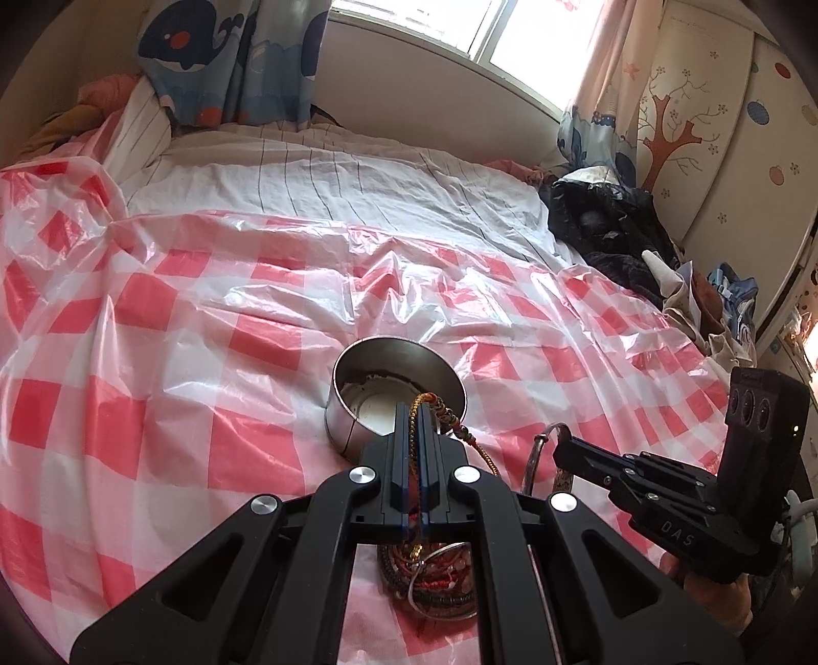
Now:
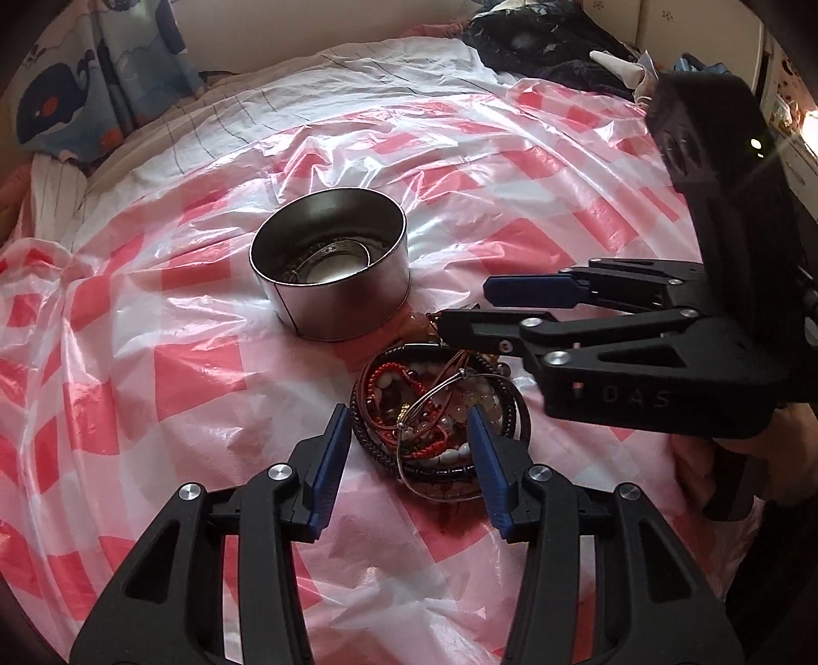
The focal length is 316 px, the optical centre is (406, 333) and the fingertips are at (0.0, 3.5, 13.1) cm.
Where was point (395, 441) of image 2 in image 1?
[409, 570]
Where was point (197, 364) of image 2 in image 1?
[257, 448]
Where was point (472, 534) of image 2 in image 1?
[438, 642]
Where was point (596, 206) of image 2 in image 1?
[597, 420]
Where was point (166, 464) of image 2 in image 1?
[204, 525]
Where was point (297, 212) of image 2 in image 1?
[377, 346]
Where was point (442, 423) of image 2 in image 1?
[449, 569]
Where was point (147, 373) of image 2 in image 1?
[202, 432]
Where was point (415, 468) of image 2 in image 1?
[417, 592]
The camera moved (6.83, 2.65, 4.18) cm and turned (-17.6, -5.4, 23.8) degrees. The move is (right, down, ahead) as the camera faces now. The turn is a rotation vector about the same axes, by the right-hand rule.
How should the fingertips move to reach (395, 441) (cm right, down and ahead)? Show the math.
Same point in image 1: (409, 570)
Lens distortion: too large to triangulate
Depth by eye ~ 13.6 cm
Right of the camera ~ -0.5 cm
Down from the camera ~ 4.8 cm
Offset = (right, down, depth) - fingertips = (-0.5, 4.8, 13.6) - (0.0, 3.5, 13.1) = (-0.5, 1.3, 0.5) cm
If I closed now, would that point be between the fingertips? maybe
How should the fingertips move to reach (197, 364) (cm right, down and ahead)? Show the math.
Same point in image 1: (257, 448)
Lens distortion: too large to triangulate
Depth by eye ~ 14.8 cm
Right of the camera ~ -11.7 cm
Down from the camera ~ 1.8 cm
Offset = (right, down, depth) - fingertips = (-11.7, 1.8, 14.8) - (0.0, 3.5, 13.1) = (-11.7, -1.7, 1.7) cm
If I closed now, would that point be between the fingertips? no
